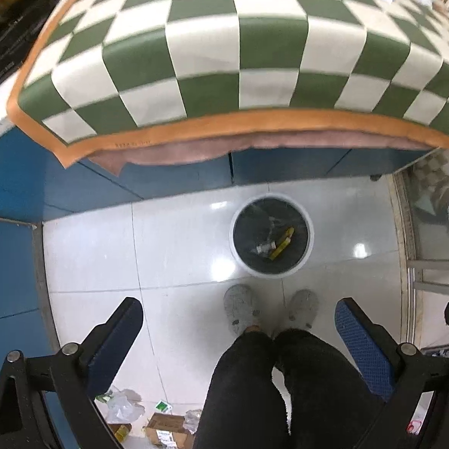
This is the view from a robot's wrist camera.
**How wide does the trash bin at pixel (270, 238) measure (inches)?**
Something like 9.3 in.

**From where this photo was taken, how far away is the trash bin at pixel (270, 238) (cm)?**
Close to 81.6 cm.

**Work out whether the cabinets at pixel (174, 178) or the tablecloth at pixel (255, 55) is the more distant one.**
The cabinets, it's more distant.

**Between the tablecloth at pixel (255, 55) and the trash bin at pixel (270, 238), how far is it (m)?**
Around 0.650 m.

